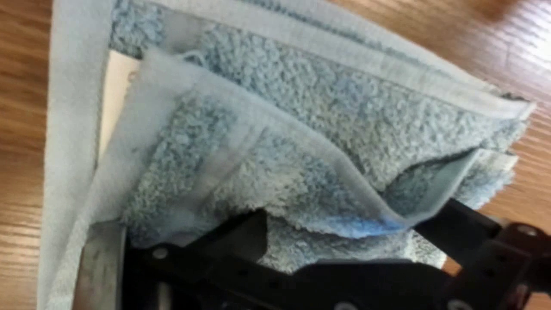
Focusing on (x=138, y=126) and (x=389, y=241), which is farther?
(x=389, y=241)

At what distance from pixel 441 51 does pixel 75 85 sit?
0.126 m

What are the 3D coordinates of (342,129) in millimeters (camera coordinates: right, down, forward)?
(25, -10, 117)

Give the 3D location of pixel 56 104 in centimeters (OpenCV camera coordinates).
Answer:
(-6.7, -1.6, 9.6)

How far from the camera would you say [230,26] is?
0.318 ft

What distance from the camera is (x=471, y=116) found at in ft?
0.401

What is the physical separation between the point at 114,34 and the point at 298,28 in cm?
5.5

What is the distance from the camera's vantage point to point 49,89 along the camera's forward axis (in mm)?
95

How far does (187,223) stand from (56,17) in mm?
78

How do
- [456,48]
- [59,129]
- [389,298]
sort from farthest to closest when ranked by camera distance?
[456,48], [59,129], [389,298]

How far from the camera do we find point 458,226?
117 mm

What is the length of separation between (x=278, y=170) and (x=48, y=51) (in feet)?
0.261

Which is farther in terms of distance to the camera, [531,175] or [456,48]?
[531,175]

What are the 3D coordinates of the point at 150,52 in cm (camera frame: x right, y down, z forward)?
(-3.7, -3.1, 9.4)

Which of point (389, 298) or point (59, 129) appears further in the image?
point (59, 129)

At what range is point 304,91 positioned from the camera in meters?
0.109

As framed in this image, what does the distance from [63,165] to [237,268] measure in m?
0.069

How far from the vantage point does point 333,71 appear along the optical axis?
10.8 centimetres

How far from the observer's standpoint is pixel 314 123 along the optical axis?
0.375 feet

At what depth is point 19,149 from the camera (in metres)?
0.102

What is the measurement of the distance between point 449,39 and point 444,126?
3.2cm

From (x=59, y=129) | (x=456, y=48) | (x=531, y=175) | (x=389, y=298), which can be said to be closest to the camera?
(x=389, y=298)

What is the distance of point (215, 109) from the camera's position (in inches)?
4.06
